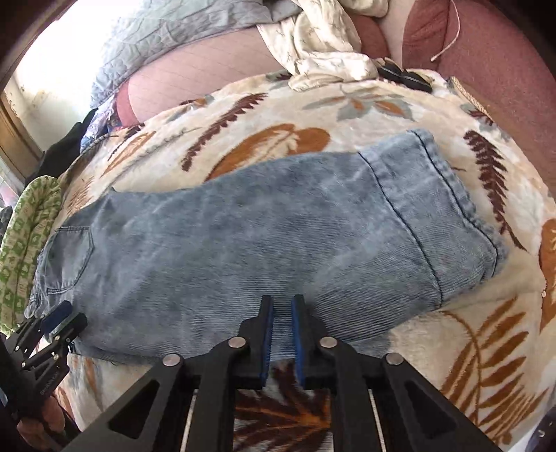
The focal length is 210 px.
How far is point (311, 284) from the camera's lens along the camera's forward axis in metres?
0.130

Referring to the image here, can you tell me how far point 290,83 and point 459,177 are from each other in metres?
0.343

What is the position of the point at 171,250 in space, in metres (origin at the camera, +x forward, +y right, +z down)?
(0.168, -0.096, 0.005)

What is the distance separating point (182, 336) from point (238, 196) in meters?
0.119

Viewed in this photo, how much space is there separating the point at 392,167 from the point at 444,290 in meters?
0.101

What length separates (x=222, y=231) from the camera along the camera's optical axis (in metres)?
0.165

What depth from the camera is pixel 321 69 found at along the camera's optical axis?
29.3cm

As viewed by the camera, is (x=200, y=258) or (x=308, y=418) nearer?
(x=308, y=418)

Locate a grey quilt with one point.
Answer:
(167, 35)

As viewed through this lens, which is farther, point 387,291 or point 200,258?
point 200,258

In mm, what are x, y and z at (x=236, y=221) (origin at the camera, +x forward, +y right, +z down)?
(166, -36, -19)

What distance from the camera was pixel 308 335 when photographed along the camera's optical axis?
85 millimetres

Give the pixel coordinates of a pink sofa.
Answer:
[487, 70]

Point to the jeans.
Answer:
(264, 229)

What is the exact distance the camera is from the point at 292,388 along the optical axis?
0.111 metres

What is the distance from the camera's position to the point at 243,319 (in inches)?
5.01

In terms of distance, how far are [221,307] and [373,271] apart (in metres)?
0.099

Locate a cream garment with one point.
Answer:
(323, 42)

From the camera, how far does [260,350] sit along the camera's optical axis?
77mm

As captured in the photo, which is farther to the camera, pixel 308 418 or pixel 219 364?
pixel 308 418

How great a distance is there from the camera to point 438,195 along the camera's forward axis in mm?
120
